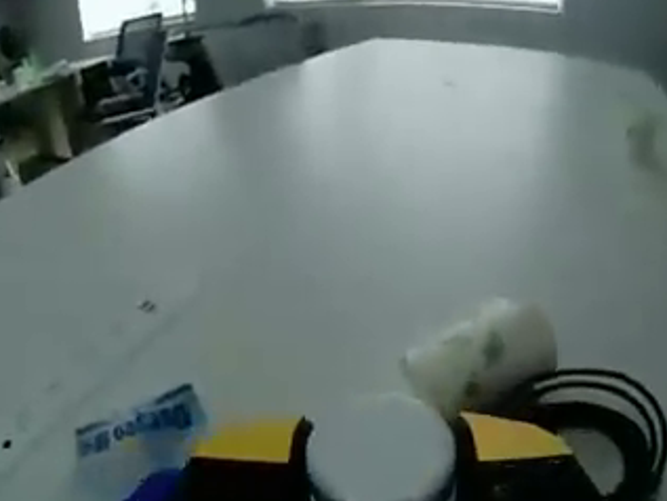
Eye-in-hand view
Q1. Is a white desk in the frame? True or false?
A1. True.

